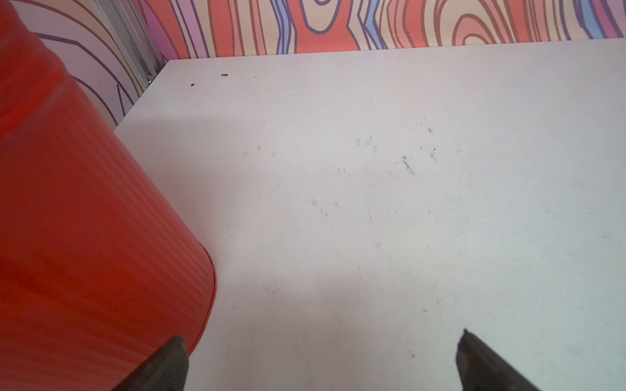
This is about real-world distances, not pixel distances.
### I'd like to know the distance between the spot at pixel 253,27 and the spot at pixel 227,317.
36.5 cm

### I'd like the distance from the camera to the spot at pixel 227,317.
17.2 cm

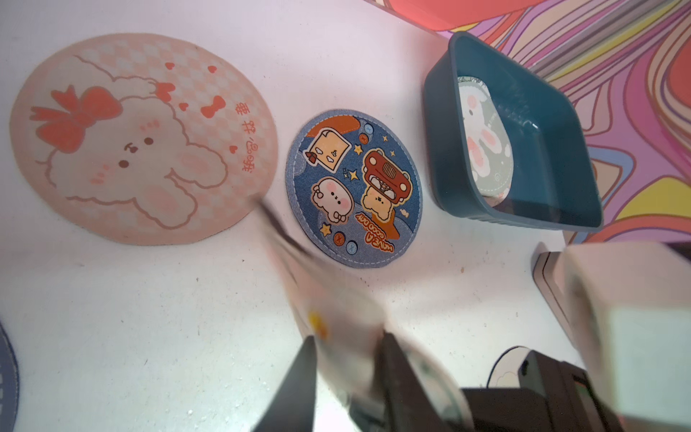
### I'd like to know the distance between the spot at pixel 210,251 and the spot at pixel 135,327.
6.7 cm

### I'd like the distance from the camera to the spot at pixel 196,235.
20.1 cm

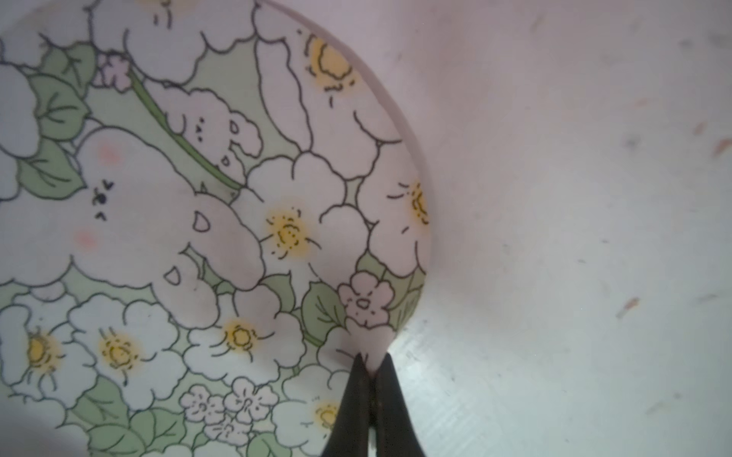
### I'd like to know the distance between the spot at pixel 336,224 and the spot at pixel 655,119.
11.6 cm

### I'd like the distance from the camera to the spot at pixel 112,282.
9.7 cm

